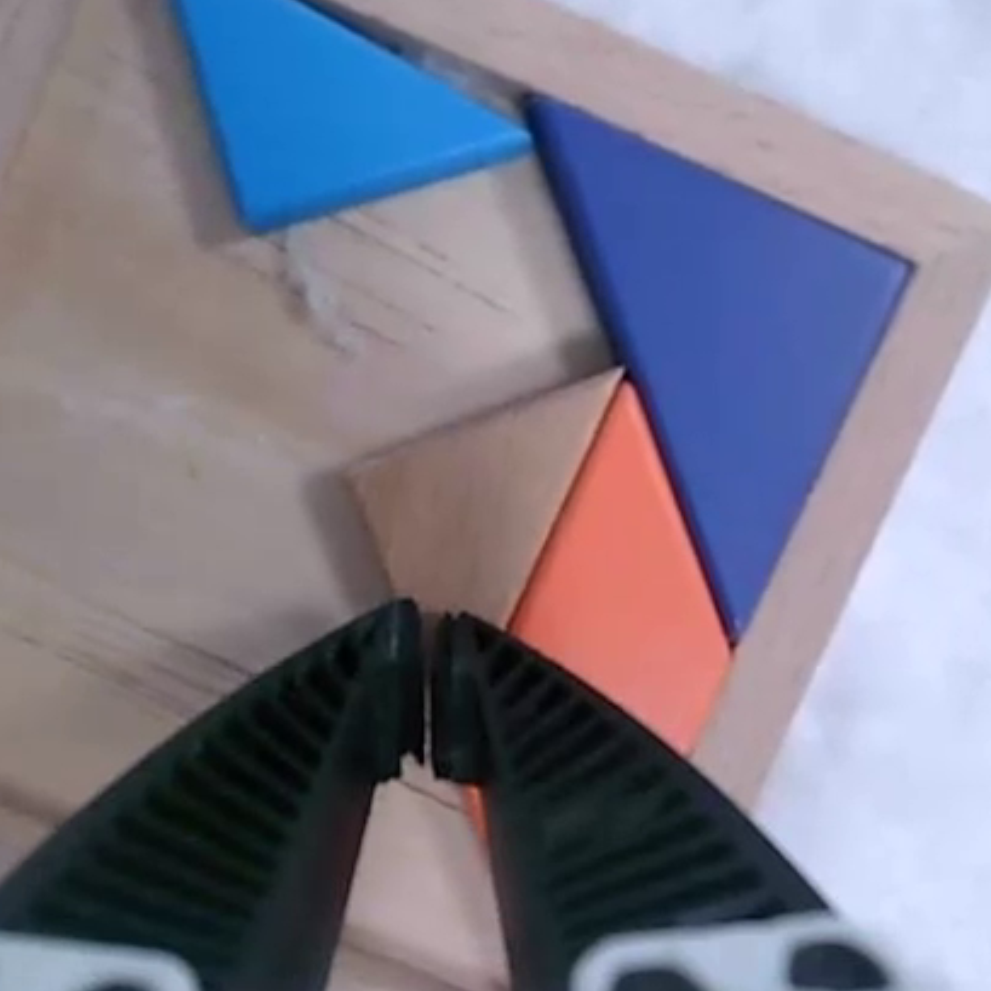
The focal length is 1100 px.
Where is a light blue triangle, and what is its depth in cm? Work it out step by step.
Location: (328, 122)
Endpoints: (240, 217), (348, 28)
Span in the image = sqrt((348 - 240)^2 + (217 - 28)^2) = 218 px
True span: about 2.4 cm
Distance from the camera = focal length * true span / span in the image = 1100 * 2.4 / 218 = 12.1 cm
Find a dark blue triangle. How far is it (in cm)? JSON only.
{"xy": [747, 313], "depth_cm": 12.7}
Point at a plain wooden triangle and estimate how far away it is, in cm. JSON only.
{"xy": [461, 507], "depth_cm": 12.7}
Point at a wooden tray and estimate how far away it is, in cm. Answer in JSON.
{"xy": [47, 510], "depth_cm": 13.3}
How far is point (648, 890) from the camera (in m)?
0.083
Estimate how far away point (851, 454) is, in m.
0.128
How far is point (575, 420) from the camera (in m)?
0.126
